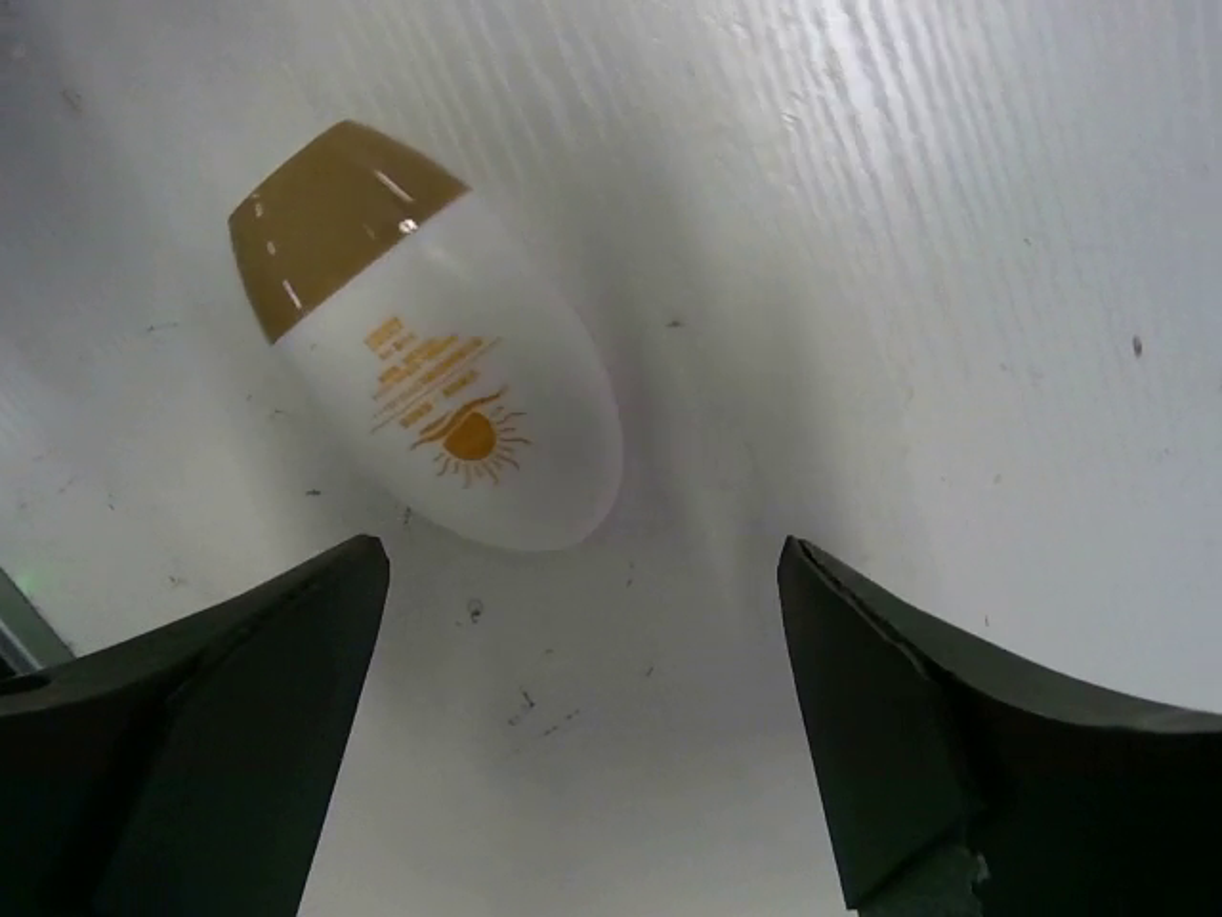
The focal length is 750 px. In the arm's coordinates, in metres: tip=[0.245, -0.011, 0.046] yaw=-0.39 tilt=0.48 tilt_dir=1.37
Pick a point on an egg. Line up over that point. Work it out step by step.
Egg: at (430, 344)
Spot straight below the gripper: (594, 499)
Gap right in the picture ~ -0.032 m
Gap up in the picture ~ 0.038 m
Picture right, in the arm's axes = (cos(yaw), sin(yaw)) = (cos(-0.39), sin(-0.39)) = (0.925, -0.380)
Picture up, in the arm's axes = (-sin(yaw), cos(yaw)) = (0.380, 0.925)
Move = gap right * picture right + gap up * picture up = -0.032 * (0.925, -0.380) + 0.038 * (0.380, 0.925) = (-0.015, 0.047) m
Goal = tip + move = (0.245, -0.011) + (-0.015, 0.047) = (0.230, 0.036) m
Length of the move = sqrt((-0.015)**2 + 0.047**2) = 0.049 m
Lined up to begin with (within 0.02 m)? 0.049 >= 0.02, so no
